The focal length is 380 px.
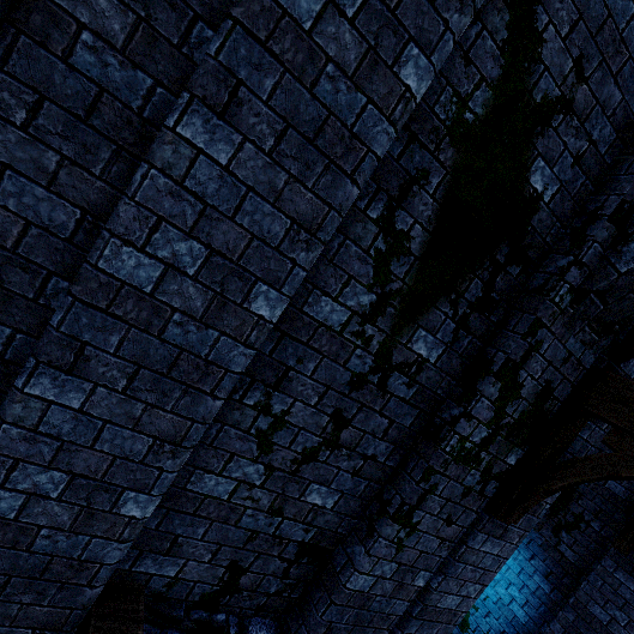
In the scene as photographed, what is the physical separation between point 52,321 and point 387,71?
2151 mm

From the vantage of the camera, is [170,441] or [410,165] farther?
[410,165]

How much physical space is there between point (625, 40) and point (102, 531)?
16.1ft

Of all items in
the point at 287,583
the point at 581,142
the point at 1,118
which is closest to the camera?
the point at 1,118

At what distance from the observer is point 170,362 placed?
6.84ft

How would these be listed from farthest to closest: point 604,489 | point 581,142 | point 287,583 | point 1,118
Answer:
1. point 604,489
2. point 287,583
3. point 581,142
4. point 1,118

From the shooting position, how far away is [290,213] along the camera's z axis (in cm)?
210

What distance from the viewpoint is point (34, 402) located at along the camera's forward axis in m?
1.86

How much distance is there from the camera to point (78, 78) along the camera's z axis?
1783mm

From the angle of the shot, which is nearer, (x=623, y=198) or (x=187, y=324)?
(x=187, y=324)

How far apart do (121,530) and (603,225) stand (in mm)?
4081

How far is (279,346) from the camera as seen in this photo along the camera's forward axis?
265 centimetres

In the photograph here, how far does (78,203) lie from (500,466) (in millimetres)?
3879

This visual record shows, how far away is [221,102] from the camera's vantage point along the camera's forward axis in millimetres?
1806

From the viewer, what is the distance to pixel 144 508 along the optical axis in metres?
2.30

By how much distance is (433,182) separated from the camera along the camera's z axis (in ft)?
8.97

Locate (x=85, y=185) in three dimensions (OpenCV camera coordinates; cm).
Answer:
(-120, -68, 192)

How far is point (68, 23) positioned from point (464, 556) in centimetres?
500

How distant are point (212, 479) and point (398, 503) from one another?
1596 mm

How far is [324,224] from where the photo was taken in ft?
7.21

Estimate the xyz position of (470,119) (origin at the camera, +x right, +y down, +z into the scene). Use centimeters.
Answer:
(102, -133, 269)

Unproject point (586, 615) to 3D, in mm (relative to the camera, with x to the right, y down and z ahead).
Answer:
(4646, 5187, 6872)
